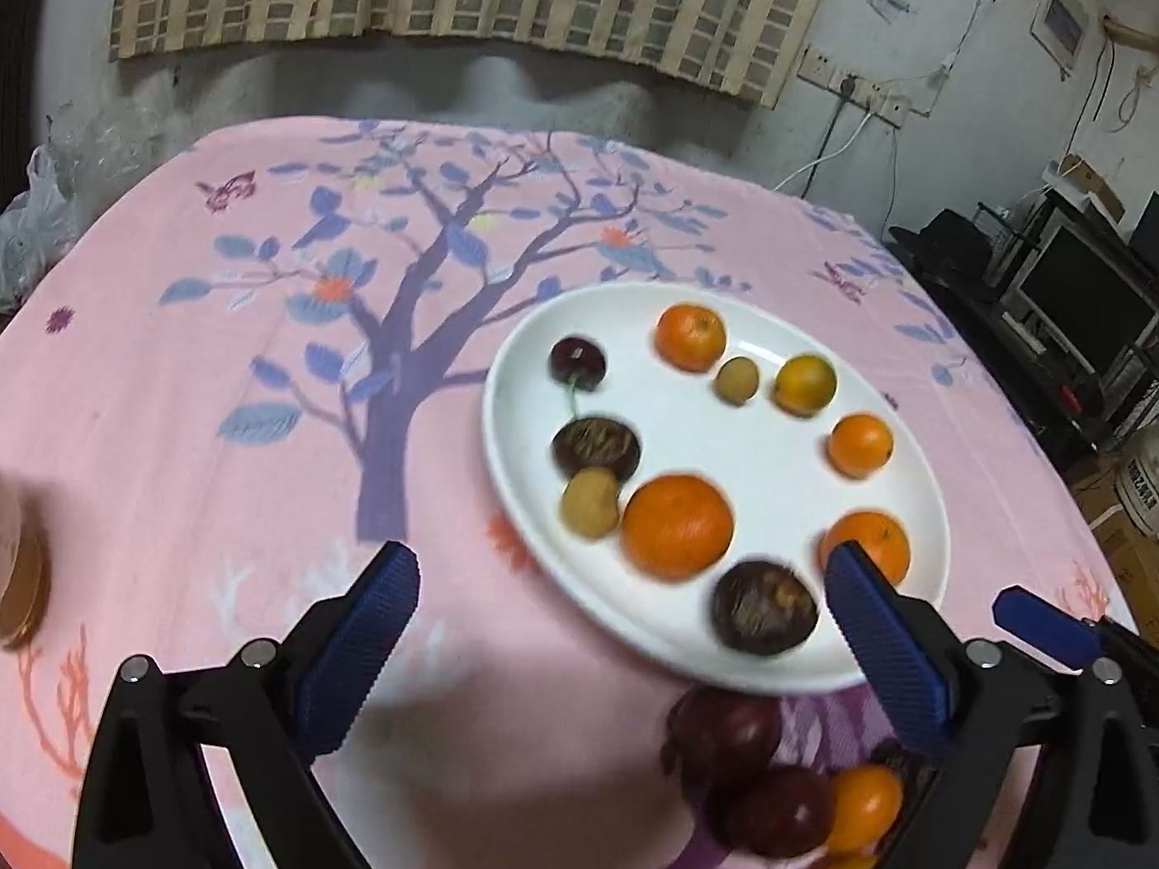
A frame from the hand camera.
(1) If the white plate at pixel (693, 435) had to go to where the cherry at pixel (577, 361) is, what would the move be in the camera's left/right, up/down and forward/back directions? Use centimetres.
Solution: Left by 6.0 cm, up by 3.8 cm, back by 2.0 cm
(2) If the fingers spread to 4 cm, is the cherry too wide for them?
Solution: No
